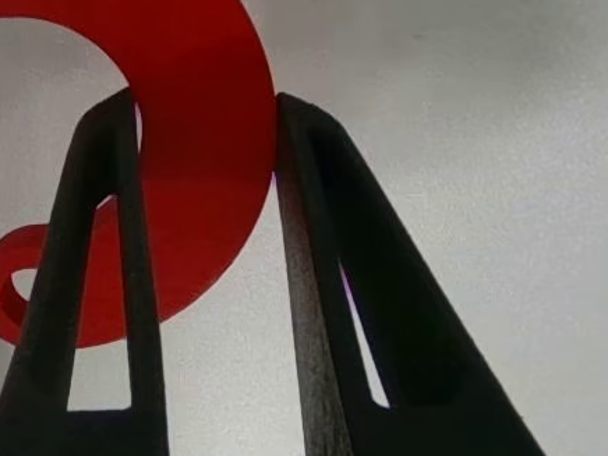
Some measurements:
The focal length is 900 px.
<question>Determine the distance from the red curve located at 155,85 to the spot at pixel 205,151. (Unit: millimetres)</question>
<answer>12 mm</answer>
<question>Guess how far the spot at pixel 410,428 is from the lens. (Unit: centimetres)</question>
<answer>8.1 cm</answer>
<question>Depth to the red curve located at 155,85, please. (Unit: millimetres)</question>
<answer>120 mm</answer>
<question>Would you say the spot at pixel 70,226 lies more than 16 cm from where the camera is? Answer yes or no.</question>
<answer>no</answer>
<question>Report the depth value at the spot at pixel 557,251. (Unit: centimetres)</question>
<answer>17.1 cm</answer>
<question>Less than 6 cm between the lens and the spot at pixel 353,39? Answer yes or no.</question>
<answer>no</answer>
